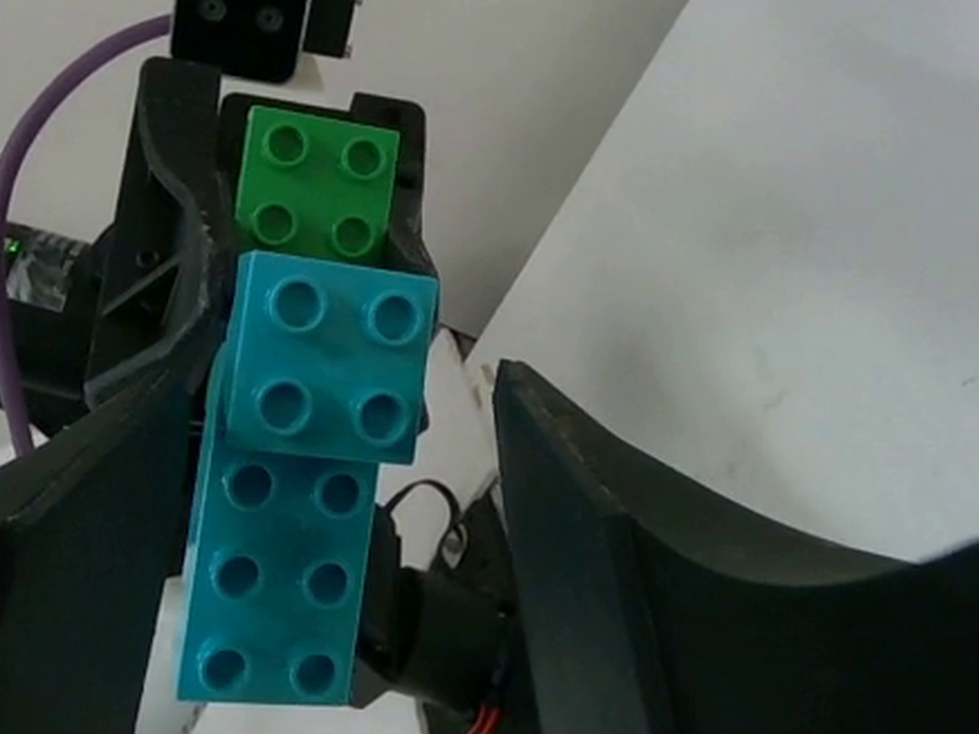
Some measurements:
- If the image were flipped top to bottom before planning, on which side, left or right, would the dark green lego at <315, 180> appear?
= left
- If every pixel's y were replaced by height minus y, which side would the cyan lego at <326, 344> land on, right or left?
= left
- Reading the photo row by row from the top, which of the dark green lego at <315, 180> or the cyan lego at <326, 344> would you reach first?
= the dark green lego
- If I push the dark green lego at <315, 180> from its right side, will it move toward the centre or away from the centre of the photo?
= away from the centre
